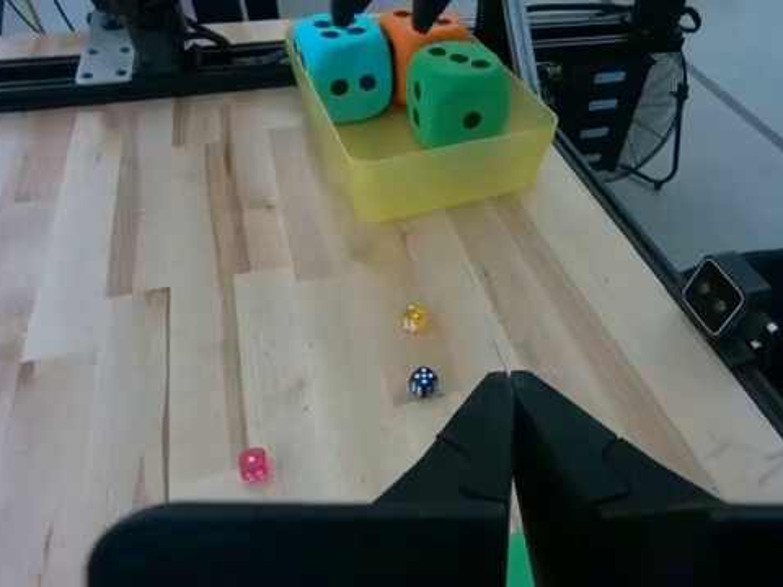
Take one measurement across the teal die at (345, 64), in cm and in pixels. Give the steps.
Actual size: about 7.9 cm
Endpoints: (311, 76), (388, 51)
Size in the image = sqrt((388 - 311)^2 + (76 - 51)^2) = 81 px
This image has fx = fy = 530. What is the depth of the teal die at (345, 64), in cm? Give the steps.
Distance from the camera = focal length * actual size / size in the image = 530 * 7.9 / 81 = 51.7 cm
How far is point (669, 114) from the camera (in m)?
1.816
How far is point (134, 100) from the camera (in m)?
0.542
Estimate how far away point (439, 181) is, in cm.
43.9
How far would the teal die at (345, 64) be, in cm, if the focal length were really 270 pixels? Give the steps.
Distance from the camera = focal length * actual size / size in the image = 270 * 7.9 / 81 = 26.3 cm
